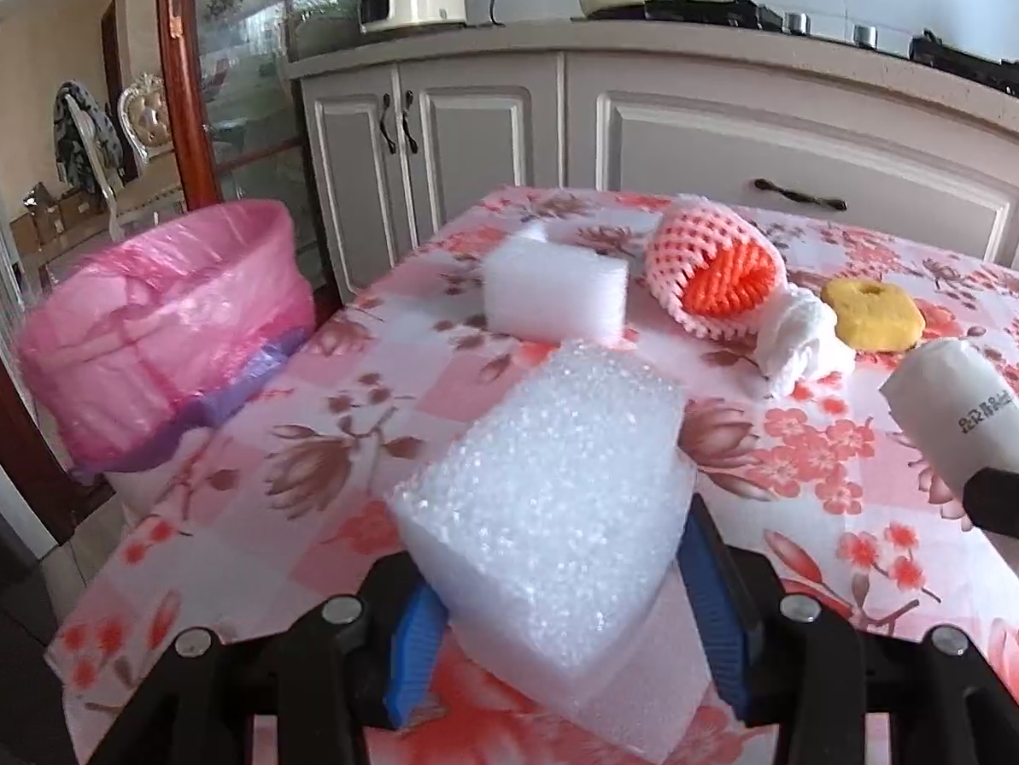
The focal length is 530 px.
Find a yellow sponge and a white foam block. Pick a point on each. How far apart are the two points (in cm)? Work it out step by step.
Yellow sponge: at (880, 320), depth ≈ 29.1 cm
White foam block: at (542, 289), depth ≈ 29.3 cm
Difference across the image ≈ 21.1 cm
Depth difference = 29.3 − 29.1 = 0.2 cm
Straight-line distance = √(difference across the image² + depth difference²) = √(21.1² + 0.2²) = 21.1 cm
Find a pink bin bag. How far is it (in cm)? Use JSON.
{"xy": [172, 324], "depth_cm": 22.3}
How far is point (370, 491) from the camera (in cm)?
22.4
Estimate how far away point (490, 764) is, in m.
0.132
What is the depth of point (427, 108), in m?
0.872
